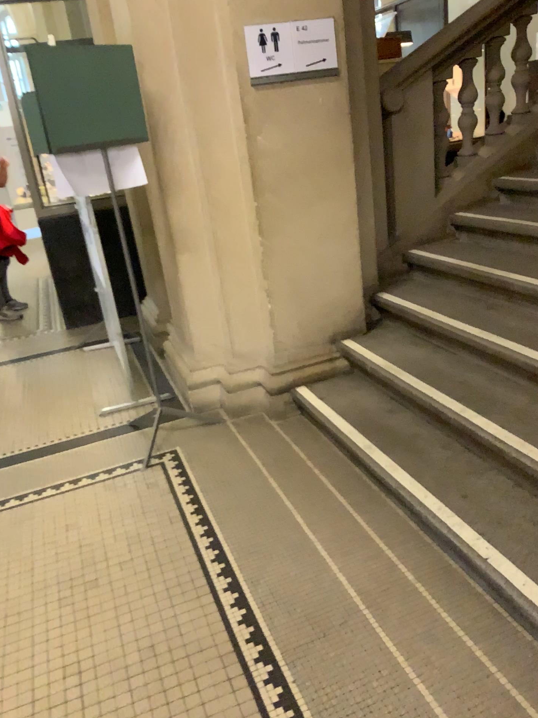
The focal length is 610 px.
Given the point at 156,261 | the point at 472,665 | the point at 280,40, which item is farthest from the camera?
the point at 156,261

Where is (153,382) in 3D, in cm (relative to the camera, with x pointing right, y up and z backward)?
(-70, -14, -368)

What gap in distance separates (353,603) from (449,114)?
9.47ft

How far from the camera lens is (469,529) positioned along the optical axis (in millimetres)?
1922

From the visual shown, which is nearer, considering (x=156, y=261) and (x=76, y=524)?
(x=76, y=524)

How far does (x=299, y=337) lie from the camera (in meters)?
3.13

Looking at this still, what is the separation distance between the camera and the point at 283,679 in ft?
5.49

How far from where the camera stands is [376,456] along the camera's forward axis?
7.88ft

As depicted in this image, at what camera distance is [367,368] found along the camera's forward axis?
3.01 metres

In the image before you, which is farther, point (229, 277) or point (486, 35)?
point (486, 35)

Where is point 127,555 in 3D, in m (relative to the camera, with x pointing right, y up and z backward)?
(-0.53, -0.73, -2.26)

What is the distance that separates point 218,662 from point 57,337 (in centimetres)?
366

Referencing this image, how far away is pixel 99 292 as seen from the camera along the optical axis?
125 inches

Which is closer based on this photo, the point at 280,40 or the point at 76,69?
the point at 76,69

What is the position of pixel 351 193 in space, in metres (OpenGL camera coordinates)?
(0.41, 0.82, -3.01)

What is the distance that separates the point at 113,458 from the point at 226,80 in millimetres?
1830

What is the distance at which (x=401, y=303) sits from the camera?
3121 millimetres

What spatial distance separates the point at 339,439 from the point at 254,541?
647mm

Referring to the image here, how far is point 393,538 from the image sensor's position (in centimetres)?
217

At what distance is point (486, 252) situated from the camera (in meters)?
3.22

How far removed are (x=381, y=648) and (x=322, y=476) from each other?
0.94 metres

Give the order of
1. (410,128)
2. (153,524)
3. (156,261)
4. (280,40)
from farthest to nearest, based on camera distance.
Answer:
(156,261) > (410,128) > (280,40) > (153,524)

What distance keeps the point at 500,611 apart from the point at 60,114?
240 cm
